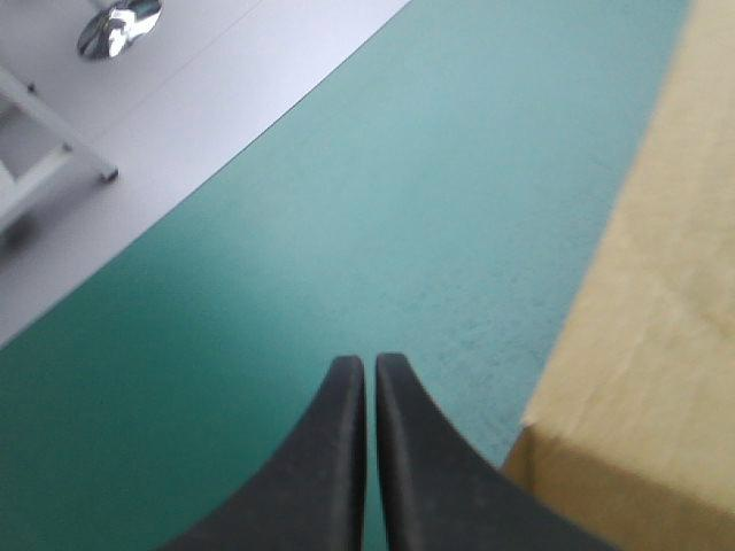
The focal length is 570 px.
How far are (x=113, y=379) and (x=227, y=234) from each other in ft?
0.518

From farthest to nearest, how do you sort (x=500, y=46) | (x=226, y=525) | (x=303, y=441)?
1. (x=500, y=46)
2. (x=303, y=441)
3. (x=226, y=525)

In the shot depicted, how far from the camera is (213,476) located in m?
0.411

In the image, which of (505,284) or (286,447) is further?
(505,284)

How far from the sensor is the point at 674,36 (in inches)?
18.84

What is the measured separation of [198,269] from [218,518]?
478mm

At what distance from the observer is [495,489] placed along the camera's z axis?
0.229 ft

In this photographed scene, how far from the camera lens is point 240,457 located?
411mm

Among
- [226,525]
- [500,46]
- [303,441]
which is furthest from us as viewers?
[500,46]

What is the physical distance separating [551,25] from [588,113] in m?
0.116

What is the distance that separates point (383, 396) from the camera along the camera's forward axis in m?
0.098

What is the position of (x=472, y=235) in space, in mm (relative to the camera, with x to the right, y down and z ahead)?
(86, -9, 445)

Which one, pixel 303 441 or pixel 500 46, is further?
pixel 500 46

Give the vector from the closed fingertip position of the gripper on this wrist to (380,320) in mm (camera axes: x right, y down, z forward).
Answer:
(12, 25, 312)

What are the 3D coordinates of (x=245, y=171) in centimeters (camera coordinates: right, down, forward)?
(-11.8, -7.6, 57.3)

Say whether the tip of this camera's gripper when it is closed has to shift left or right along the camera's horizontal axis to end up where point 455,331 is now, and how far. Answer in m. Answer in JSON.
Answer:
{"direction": "right", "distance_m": 0.065}

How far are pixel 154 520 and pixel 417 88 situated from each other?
0.426 meters

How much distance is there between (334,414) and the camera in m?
0.091

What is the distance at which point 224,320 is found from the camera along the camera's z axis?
0.481 metres

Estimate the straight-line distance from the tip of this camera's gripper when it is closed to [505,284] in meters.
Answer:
0.312

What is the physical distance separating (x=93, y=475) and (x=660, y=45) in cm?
57.3

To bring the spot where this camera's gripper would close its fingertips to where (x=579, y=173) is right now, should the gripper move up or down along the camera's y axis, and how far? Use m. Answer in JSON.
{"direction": "up", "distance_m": 0.088}

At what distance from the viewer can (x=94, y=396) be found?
48.3 cm

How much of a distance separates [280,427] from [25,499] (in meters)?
0.219

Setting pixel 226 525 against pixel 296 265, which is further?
pixel 296 265

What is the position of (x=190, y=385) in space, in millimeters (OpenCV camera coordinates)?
(-139, 111, 458)

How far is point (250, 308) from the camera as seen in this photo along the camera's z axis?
0.479 m
